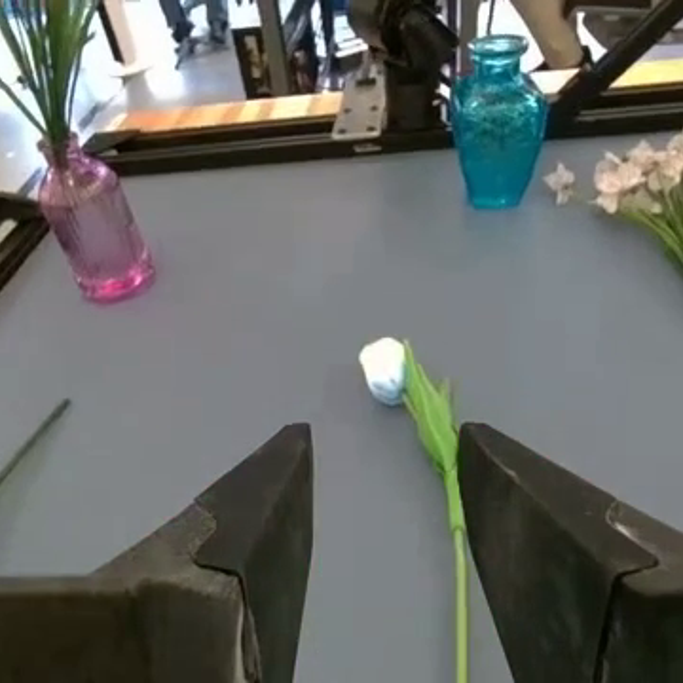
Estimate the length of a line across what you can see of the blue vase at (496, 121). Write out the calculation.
True span ≈ 7.0 cm
Endpoints: (452, 121), (545, 121)
Apparent span = 545 − 452 = 93 px
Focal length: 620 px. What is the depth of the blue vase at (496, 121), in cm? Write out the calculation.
Distance from the camera = focal length × true span / apparent span = 620 × 7.0 / 93 = 46.7 cm
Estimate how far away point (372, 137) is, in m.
0.621
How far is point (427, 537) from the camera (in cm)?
31.0
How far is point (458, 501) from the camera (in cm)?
31.2
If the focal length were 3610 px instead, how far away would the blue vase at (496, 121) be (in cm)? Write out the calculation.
Distance from the camera = focal length × true span / apparent span = 3610 × 7.0 / 93 = 271.7 cm
